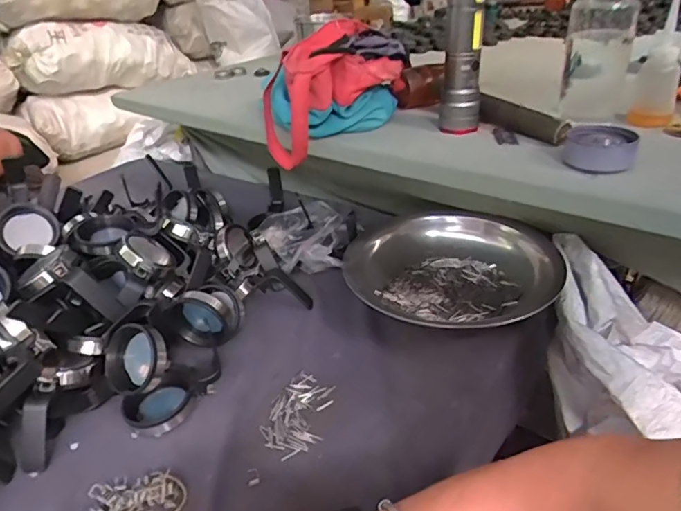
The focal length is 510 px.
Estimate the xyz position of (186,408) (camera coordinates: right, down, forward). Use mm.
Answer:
(-162, 161, 531)

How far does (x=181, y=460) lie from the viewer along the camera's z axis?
0.478 meters

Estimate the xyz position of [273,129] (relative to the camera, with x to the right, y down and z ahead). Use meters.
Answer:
(-0.091, -0.170, 0.687)

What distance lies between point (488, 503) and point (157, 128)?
1.061 metres

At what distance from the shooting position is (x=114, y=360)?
20.93 inches

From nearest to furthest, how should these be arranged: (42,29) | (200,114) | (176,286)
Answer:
(176,286), (200,114), (42,29)

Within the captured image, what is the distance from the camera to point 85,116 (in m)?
2.335

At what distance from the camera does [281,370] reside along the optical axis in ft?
1.839

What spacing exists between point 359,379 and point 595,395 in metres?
0.396

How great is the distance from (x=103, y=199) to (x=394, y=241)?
1.400 feet

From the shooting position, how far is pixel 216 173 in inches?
42.47

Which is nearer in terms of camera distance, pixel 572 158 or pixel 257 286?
pixel 572 158

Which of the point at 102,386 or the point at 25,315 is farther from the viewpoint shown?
the point at 102,386

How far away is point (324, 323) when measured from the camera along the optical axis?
2.065 feet

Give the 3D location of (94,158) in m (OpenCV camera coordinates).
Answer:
(-1.143, -0.449, 2.351)

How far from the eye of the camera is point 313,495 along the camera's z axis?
0.448 meters

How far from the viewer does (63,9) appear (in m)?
2.159

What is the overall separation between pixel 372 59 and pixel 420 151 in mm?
121

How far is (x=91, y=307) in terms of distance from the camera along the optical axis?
1.789ft

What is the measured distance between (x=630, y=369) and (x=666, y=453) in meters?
0.317

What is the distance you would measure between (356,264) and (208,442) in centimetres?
26.9

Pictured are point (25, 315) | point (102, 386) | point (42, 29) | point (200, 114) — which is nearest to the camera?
point (25, 315)
